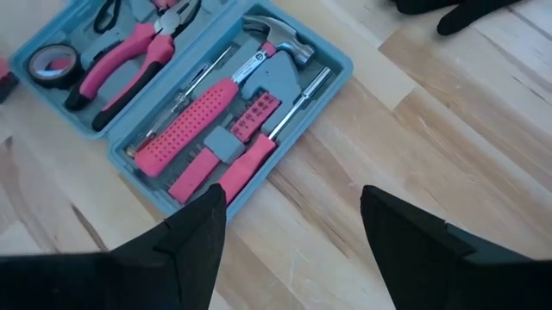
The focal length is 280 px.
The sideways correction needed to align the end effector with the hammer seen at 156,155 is 108 millimetres left.
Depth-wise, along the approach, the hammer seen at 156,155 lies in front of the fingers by 120 millimetres.
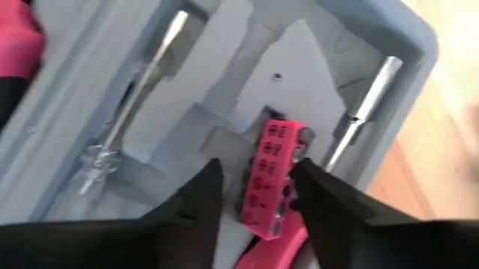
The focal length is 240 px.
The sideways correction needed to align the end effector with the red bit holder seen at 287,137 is 10 millimetres right.
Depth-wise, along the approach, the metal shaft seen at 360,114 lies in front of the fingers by 26 millimetres.
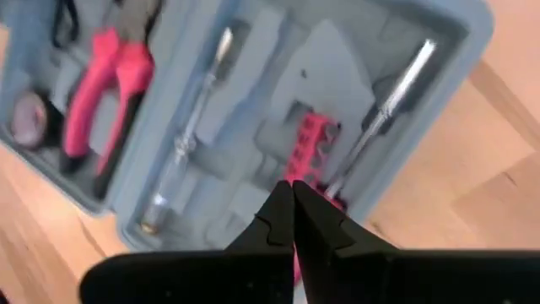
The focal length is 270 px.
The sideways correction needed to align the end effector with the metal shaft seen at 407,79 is 60 millimetres right.
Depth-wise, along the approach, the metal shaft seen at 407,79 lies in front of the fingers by 47 millimetres.
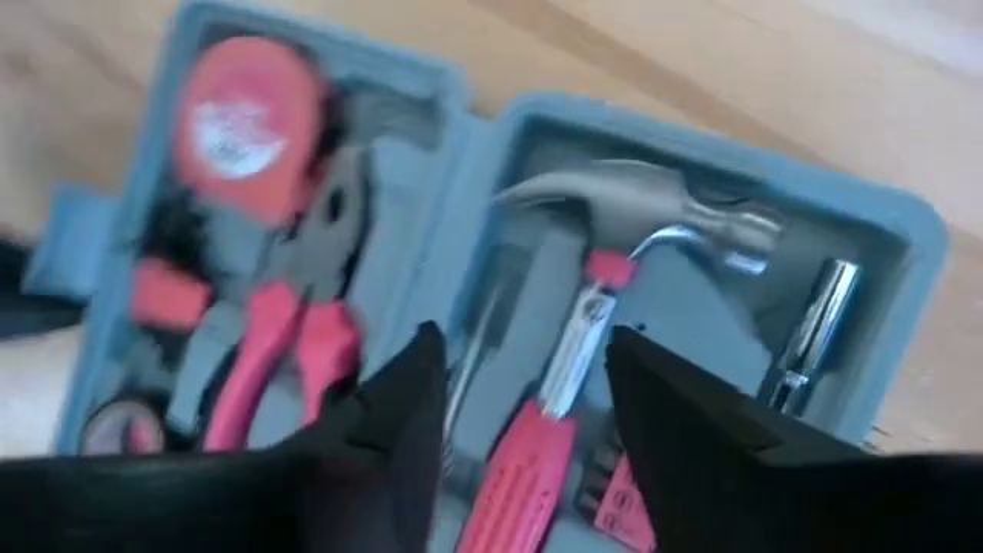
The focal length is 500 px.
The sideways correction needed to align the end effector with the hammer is 39 millimetres right.
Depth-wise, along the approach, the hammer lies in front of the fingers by 59 millimetres.
